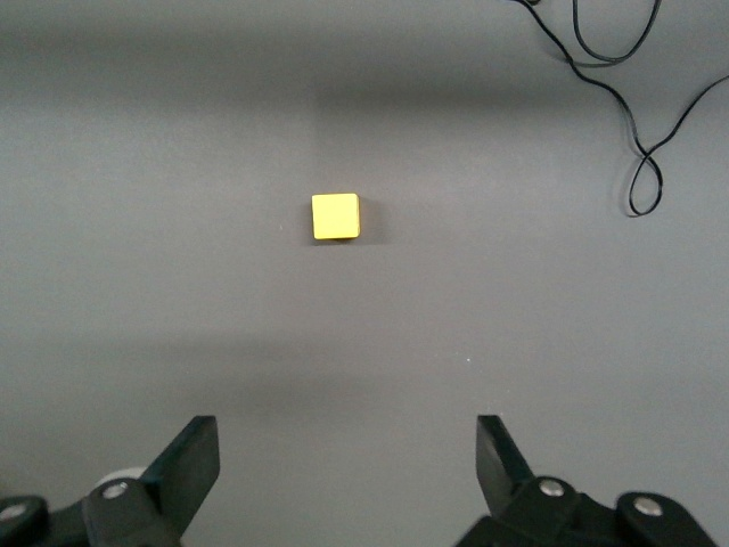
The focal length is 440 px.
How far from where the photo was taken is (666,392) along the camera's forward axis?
56.5 cm

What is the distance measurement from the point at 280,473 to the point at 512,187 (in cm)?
48.1

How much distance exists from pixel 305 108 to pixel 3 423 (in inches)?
23.16

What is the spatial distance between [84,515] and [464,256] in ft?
1.623

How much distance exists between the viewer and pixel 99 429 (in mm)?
595

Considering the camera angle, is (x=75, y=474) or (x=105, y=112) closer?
(x=105, y=112)

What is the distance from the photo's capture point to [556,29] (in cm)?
51.5

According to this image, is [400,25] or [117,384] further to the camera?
[117,384]

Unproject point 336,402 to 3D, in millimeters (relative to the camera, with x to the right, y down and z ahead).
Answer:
(-41, 168, 580)

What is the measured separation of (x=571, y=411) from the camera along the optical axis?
57.2 cm

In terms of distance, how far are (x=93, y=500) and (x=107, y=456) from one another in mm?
609

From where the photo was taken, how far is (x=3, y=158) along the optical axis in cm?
55.4

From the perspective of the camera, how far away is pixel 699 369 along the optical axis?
56.0 centimetres

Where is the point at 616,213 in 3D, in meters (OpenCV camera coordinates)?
(0.307, -0.076, 0.538)

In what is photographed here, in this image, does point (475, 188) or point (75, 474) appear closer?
point (475, 188)

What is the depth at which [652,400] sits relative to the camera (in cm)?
56.7

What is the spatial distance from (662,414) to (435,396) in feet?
0.972

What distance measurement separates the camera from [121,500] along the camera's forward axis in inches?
3.99

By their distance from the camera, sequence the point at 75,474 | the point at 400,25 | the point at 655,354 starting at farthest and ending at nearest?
the point at 75,474 → the point at 655,354 → the point at 400,25

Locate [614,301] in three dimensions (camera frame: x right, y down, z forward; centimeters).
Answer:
(31.1, 3.3, 55.2)

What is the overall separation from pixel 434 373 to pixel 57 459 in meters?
0.531

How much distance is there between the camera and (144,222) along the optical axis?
55.8 cm

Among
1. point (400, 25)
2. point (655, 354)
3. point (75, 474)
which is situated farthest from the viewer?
point (75, 474)
